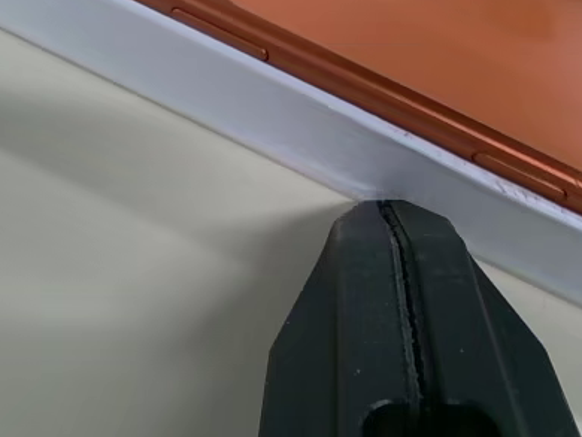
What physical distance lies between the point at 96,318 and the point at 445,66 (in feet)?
0.226

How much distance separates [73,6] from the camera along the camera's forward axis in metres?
0.096

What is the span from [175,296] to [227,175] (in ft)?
0.073

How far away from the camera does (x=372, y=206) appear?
8.7 cm

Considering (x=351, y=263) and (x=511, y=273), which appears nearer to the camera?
(x=351, y=263)

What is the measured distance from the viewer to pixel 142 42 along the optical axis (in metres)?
0.096

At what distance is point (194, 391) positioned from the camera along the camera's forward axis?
90mm

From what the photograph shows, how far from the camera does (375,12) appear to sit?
0.329 feet

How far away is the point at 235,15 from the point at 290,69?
1.2cm

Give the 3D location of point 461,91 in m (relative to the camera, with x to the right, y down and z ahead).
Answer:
(0.028, -0.021, 0.095)

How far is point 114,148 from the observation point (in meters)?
0.101

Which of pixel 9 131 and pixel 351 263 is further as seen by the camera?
pixel 9 131

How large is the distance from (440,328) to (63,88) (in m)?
0.077

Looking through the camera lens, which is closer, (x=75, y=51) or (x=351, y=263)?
(x=351, y=263)

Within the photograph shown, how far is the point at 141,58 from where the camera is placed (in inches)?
3.91

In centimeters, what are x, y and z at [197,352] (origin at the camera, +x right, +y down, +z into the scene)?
(-1.4, 2.0, 9.2)

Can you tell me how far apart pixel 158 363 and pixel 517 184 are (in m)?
0.062

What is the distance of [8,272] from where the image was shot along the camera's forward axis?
0.302ft

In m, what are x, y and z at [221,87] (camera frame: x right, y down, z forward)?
(-0.011, -0.022, 0.096)

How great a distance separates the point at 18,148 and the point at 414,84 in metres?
0.065

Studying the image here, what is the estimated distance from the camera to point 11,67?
10.3cm
